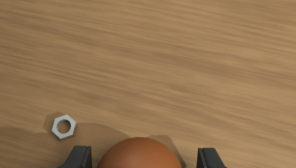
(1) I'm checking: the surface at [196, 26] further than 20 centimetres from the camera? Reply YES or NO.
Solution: YES.
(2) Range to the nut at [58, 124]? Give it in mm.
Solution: Around 220 millimetres.
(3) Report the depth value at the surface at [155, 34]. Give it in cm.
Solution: Around 25.0 centimetres.
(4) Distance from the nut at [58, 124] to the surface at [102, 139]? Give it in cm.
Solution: Around 3.5 centimetres.
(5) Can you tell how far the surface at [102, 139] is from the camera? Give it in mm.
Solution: Around 222 millimetres.
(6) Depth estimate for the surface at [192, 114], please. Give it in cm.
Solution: Around 22.7 centimetres.
